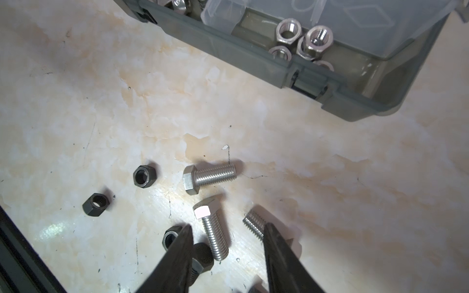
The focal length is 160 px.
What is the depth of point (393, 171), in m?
0.14
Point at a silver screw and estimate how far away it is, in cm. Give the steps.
Pixel: (196, 178)
Endpoints: (183, 180), (234, 178)
Size in pixels = sqrt((234 - 183)^2 + (180 - 178)^2) = 51 px
Real size: about 4.8 cm
Distance = focal length * real size / size in pixels = 160 * 4.8 / 51 = 15.1 cm
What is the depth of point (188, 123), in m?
0.18
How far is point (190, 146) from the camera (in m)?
0.18
